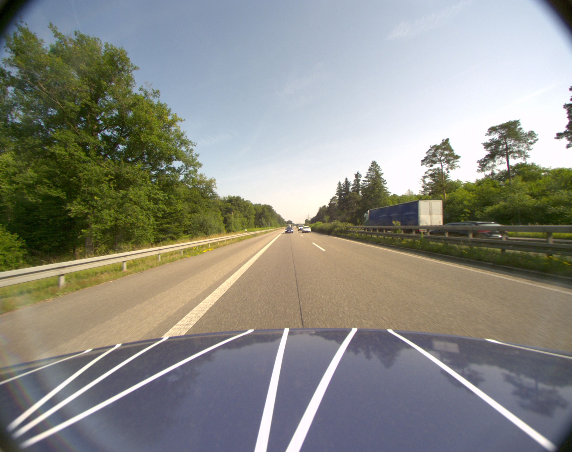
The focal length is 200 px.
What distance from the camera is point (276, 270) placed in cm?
759

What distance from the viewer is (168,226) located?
2554cm

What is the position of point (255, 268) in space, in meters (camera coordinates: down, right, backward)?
(1.65, -1.31, -8.29)

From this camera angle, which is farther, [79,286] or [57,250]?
[57,250]

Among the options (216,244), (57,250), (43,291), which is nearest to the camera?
(43,291)

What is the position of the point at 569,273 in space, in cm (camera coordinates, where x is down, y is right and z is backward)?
(113, 709, -505)

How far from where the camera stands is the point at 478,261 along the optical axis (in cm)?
722

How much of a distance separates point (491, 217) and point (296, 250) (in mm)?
37203

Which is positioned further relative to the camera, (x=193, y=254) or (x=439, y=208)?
(x=439, y=208)

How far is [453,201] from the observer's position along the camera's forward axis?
19665mm

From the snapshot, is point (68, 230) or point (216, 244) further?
point (68, 230)

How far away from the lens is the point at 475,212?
37.8m

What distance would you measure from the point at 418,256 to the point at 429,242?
127 centimetres

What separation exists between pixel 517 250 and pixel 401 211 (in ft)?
65.9

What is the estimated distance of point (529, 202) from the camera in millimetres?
27331

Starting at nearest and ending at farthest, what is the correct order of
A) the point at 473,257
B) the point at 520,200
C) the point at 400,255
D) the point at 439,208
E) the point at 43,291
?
1. the point at 43,291
2. the point at 473,257
3. the point at 400,255
4. the point at 439,208
5. the point at 520,200

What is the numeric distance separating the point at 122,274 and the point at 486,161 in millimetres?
47127

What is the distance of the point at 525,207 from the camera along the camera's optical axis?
2744cm

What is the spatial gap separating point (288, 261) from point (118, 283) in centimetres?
629

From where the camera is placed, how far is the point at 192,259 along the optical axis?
11.1 metres

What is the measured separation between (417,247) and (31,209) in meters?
36.8

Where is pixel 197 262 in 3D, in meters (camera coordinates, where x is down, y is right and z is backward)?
(1.72, -4.55, -10.24)

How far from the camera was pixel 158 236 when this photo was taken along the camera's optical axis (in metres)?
25.4
